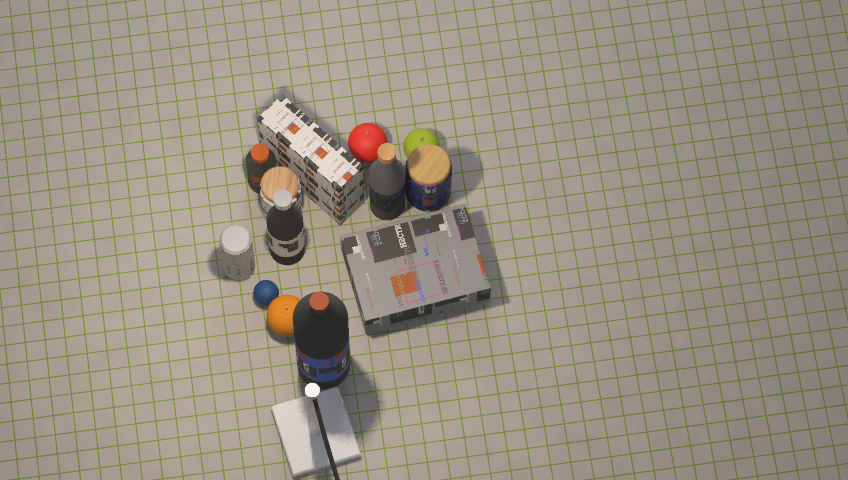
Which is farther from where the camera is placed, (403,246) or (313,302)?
(403,246)

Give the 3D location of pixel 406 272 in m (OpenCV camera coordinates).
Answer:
(-0.029, 0.054, 4.845)

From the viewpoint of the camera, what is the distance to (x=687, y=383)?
4.850m

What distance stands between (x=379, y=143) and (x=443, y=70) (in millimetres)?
200

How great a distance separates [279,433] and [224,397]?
11.2 centimetres

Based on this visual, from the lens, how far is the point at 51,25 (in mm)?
5070

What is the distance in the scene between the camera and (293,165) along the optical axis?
16.022 ft

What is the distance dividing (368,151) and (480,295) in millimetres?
315

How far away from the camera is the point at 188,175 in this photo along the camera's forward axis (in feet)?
16.317

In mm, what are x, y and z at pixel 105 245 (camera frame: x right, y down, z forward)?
(-534, 9, 4927)

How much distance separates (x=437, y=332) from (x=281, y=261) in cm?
28.7

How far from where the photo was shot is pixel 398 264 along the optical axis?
4.850 m

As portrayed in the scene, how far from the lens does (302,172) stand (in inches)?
191.89

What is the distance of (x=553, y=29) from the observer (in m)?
5.076

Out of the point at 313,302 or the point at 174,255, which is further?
the point at 174,255

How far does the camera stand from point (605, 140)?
5003mm
